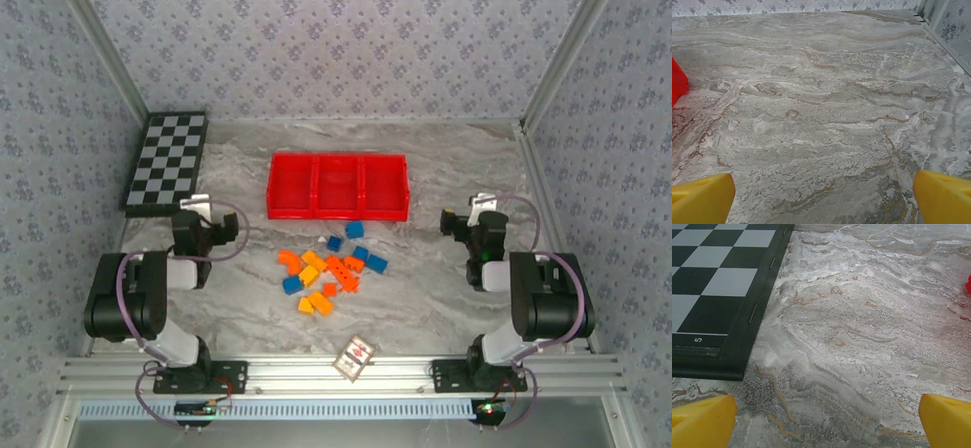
Before grasping the tray near <677, 84>, does the gripper need to go left? Answer in JSON.

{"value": true}

How far does the hand need to go straight ahead to be even with the tray near <677, 84>? In centimeters, please. Answer in JSON.

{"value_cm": 12.8}

